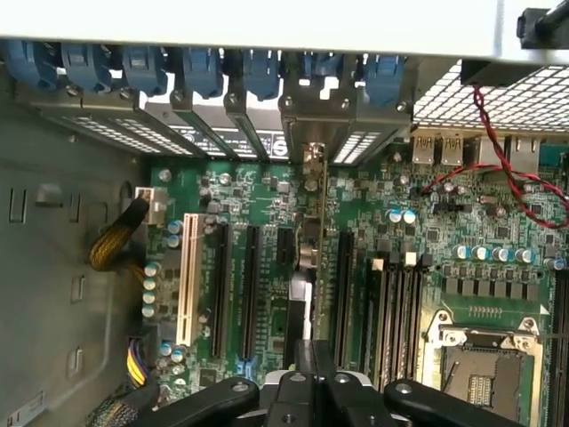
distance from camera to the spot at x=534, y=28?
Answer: 84 mm.
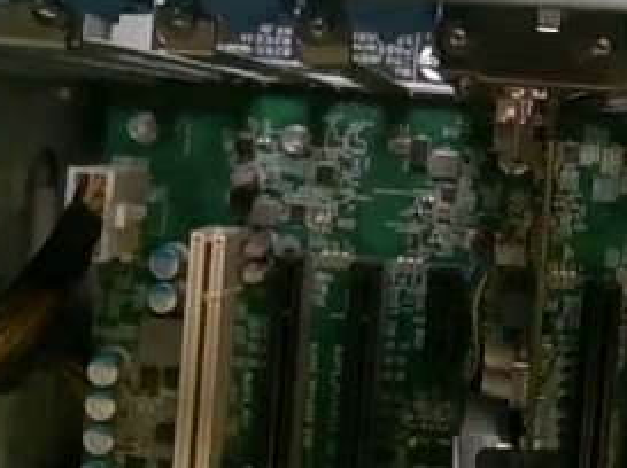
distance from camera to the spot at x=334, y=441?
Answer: 253 mm.
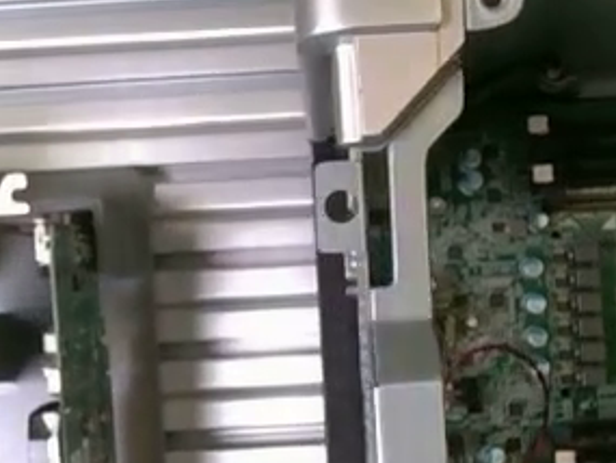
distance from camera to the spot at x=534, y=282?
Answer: 358 mm.
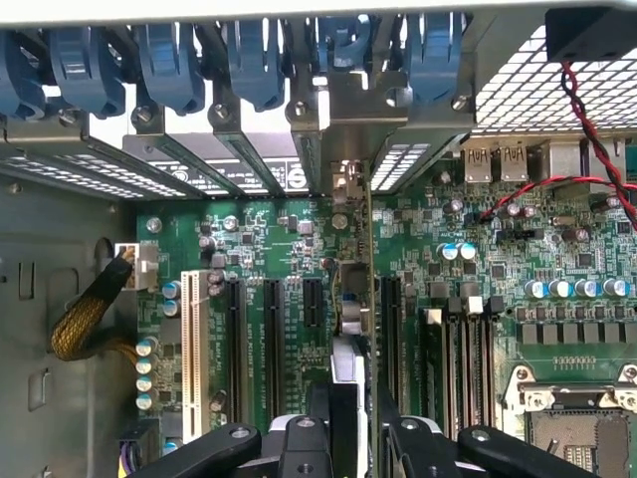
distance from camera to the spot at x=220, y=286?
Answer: 205 mm.
